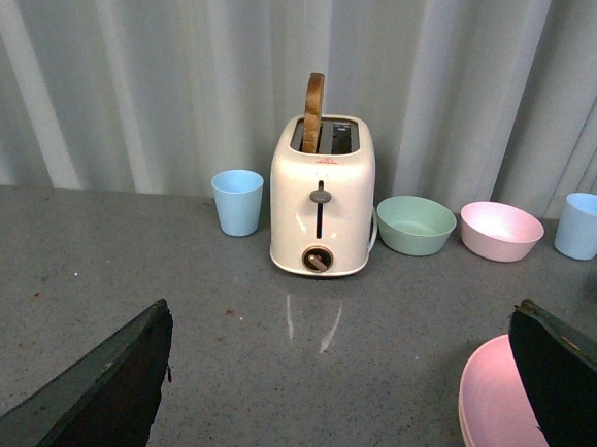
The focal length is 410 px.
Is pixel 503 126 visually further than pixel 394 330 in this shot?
Yes

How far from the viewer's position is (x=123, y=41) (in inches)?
23.75

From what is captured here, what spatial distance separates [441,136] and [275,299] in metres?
0.403

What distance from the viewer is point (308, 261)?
0.519 m

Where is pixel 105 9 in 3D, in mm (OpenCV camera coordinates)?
(-269, -299, 576)

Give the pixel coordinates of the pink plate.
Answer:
(494, 409)

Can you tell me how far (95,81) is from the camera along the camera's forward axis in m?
0.681

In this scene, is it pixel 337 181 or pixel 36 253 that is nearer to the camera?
pixel 337 181

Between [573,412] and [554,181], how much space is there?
0.712 m

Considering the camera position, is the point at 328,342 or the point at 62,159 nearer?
the point at 328,342

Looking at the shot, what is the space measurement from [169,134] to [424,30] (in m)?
0.440

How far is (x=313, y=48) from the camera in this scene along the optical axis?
1.991 ft

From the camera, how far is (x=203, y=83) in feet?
2.126

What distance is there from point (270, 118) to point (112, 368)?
656mm

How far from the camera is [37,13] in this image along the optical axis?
0.605 m

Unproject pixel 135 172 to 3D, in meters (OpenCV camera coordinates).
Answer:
(-0.291, -0.091, 0.737)

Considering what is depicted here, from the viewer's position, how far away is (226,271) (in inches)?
22.26

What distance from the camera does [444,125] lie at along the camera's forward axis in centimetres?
68.1
